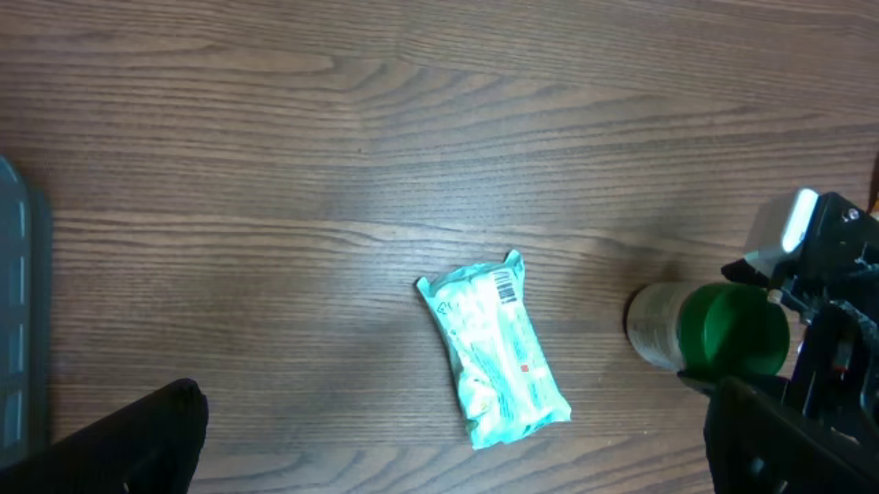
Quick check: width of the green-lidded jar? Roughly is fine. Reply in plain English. Somewhere near 59 mm.
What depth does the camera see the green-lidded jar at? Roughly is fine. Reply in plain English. The green-lidded jar sits about 278 mm away.
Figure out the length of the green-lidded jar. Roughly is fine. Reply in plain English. It measures roughly 106 mm.
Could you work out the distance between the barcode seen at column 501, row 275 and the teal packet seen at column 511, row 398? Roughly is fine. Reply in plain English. I'd say 86 mm.
